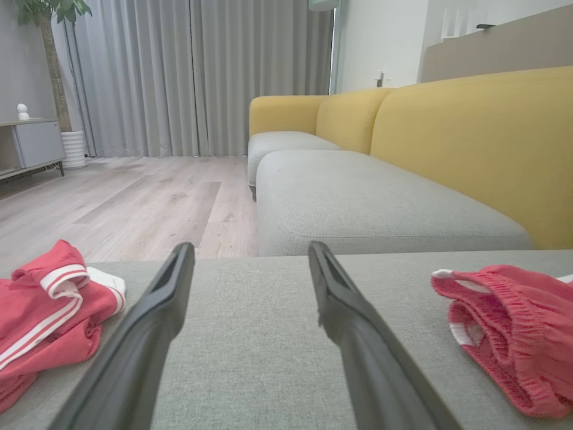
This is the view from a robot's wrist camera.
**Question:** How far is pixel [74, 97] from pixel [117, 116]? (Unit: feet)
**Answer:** Roughly 1.7 feet.

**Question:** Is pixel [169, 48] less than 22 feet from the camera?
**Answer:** yes

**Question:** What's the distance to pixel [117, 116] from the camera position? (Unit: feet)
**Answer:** I'd say 10.8 feet.

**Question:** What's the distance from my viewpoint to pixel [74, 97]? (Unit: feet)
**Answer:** 10.2 feet, roughly.

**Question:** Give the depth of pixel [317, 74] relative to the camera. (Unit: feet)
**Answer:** The depth is 11.5 feet.

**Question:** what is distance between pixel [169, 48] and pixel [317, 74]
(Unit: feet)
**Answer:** roughly 5.6 feet

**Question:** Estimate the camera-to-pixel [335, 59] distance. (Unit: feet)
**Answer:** I'd estimate 10.8 feet.

